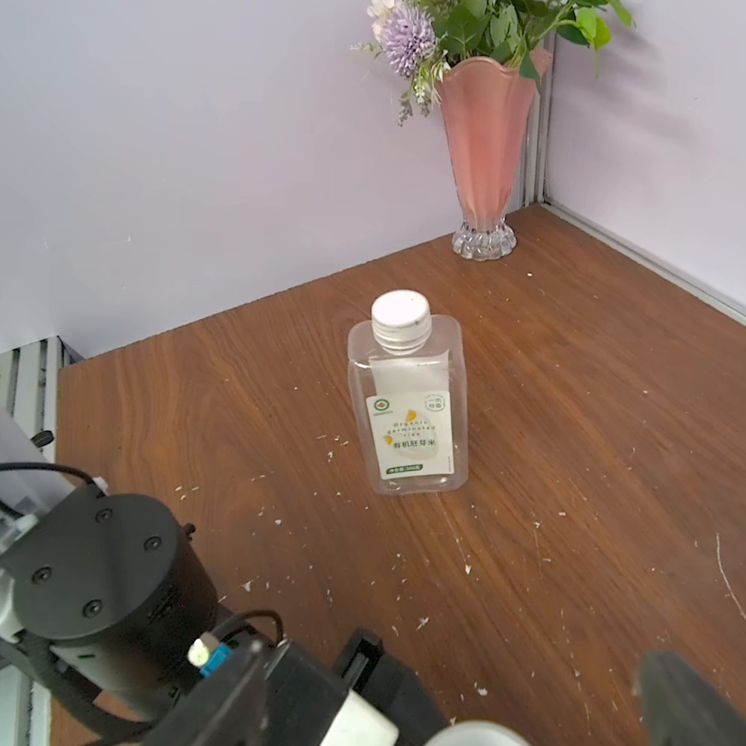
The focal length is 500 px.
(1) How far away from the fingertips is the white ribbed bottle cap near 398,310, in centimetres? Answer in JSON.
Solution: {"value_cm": 27}
